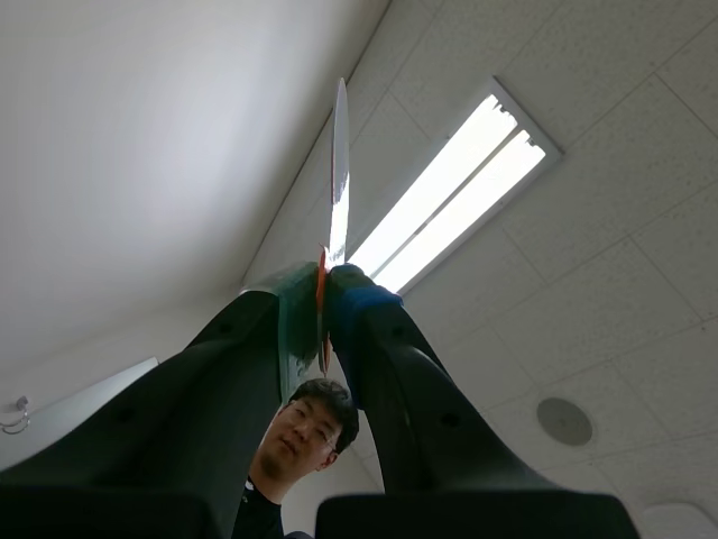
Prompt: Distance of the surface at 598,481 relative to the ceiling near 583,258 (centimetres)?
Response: Straight-line distance, the ceiling near 583,258 to the surface at 598,481: 77 cm.

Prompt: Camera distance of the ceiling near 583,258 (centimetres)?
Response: The ceiling near 583,258 is at a depth of 122 cm.

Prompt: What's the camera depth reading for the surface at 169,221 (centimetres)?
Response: The camera is separated from the surface at 169,221 by 172 cm.

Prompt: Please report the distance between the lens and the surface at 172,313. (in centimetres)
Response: The estimated depth of the surface at 172,313 from the camera is 242 cm.

